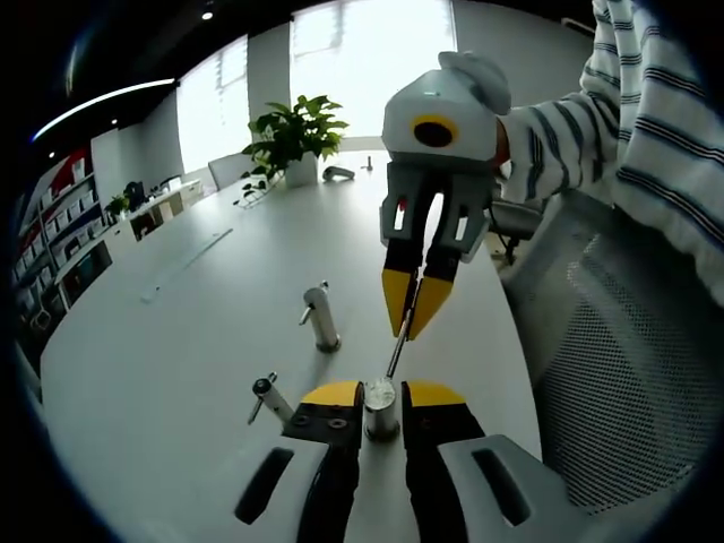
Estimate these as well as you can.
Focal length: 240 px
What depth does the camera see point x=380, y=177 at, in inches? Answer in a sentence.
The range from the camera to point x=380, y=177 is 33.8 inches.
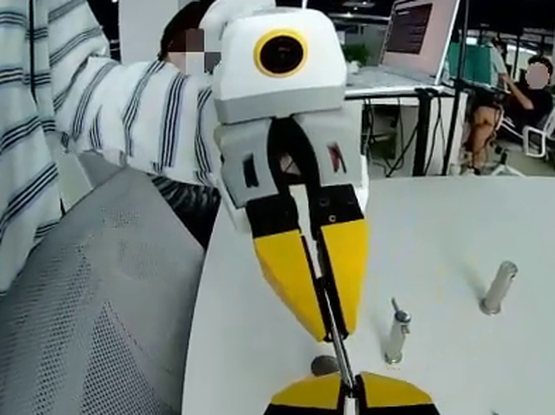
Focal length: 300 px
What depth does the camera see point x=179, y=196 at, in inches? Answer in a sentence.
The range from the camera to point x=179, y=196 is 32.3 inches.
